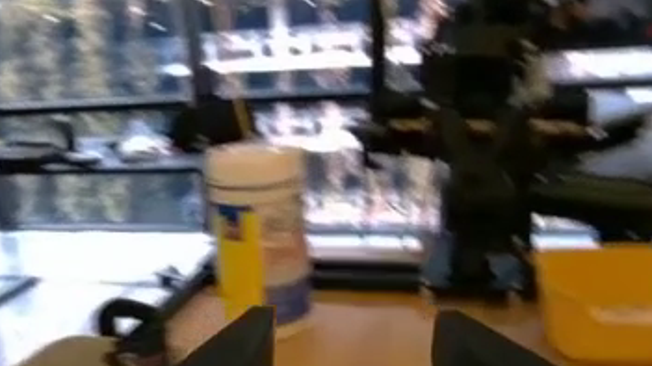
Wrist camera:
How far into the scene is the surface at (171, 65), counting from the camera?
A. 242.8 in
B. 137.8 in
B.
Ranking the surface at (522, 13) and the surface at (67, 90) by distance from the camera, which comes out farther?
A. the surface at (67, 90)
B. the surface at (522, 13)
A.
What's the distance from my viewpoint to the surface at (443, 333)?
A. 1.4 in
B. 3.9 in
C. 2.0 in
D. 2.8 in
B.
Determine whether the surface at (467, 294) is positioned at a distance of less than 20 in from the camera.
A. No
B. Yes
A.
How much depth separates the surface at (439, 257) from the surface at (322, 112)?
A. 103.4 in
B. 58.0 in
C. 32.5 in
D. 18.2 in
A.
